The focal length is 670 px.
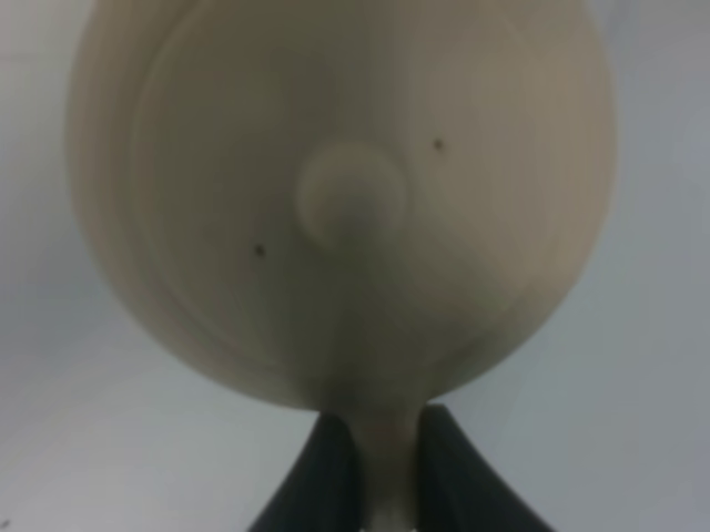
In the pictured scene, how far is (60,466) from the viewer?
0.236 meters

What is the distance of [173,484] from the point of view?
11.35 inches

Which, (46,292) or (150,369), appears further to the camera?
(150,369)

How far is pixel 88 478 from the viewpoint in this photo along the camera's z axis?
0.818 feet

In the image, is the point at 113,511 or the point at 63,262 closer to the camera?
the point at 63,262

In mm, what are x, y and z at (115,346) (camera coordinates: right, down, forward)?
(-77, 25, 217)

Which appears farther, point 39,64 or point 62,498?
point 62,498

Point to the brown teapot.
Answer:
[343, 201]

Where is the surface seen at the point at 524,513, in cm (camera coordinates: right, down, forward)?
(2.0, 3.0, 8.2)

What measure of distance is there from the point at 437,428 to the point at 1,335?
0.137m

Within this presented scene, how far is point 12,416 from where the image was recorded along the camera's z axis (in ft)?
0.683

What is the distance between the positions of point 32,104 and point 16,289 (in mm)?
53

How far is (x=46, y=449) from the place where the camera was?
8.91 inches

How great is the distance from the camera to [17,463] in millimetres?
222

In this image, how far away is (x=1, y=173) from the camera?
15.9 cm

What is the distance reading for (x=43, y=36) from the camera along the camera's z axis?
0.146m

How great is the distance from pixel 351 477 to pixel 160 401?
168mm

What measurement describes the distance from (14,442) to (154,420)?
50mm
